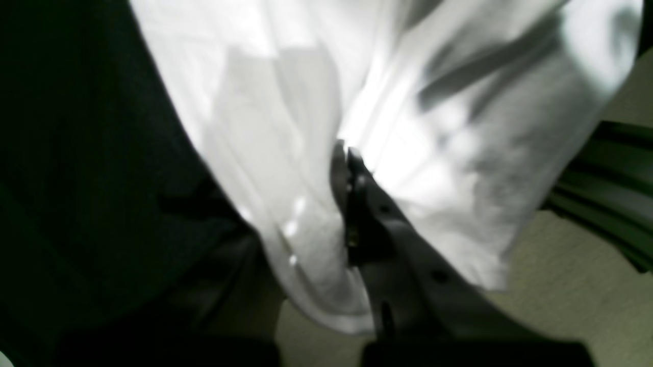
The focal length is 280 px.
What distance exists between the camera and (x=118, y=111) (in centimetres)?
17.6

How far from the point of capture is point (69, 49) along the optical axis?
0.164 meters

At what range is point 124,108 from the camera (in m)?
0.176

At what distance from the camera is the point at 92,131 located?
18.0cm

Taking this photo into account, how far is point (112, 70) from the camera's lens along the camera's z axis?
0.169 meters

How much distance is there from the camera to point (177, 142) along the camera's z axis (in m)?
0.184

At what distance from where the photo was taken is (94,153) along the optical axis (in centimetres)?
18.4

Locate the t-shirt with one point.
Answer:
(285, 128)

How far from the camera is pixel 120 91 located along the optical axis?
0.173 metres
